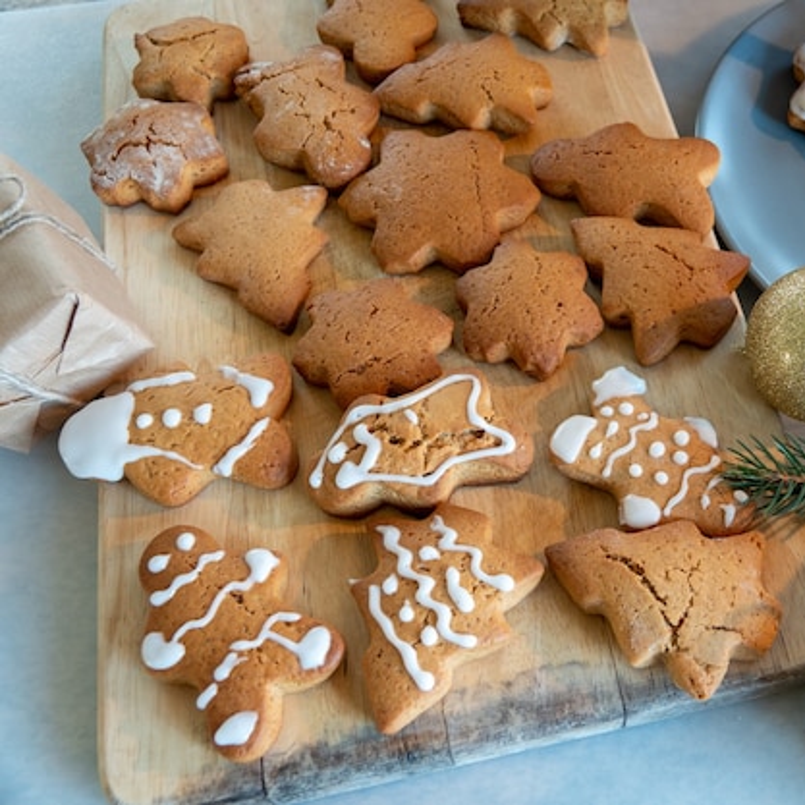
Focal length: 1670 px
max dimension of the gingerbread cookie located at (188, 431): 0.08 m
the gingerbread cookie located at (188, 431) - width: 0.05 m
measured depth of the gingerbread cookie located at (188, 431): 0.61 m
